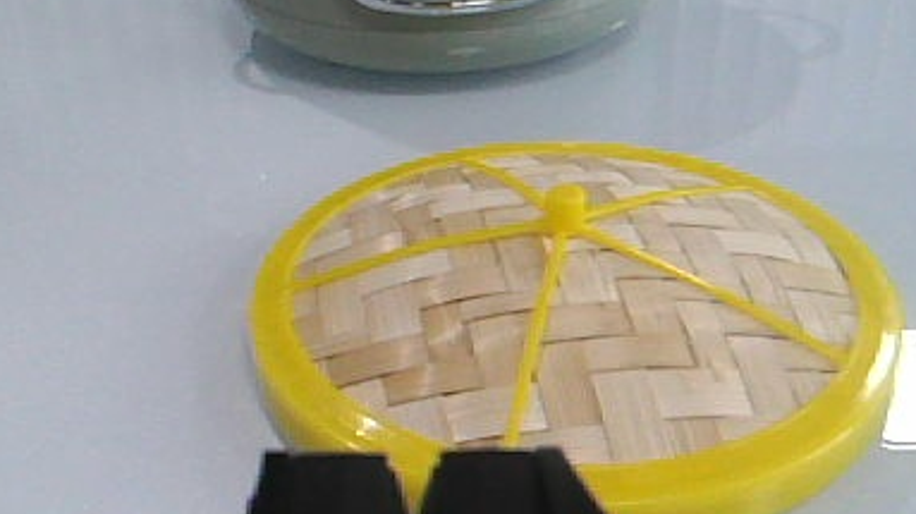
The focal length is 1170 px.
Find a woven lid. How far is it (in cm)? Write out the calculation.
Location: (656, 314)
Edges: (265, 270), (889, 395)
Span in the image = sqrt((889 - 265)^2 + (395 - 270)^2) = 636 px
True span: about 21.0 cm
Depth = focal length * true span / span in the image = 1170 * 21.0 / 636 = 38.6 cm
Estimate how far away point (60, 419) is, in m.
0.39
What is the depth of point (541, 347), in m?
0.36
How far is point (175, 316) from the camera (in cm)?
43.9
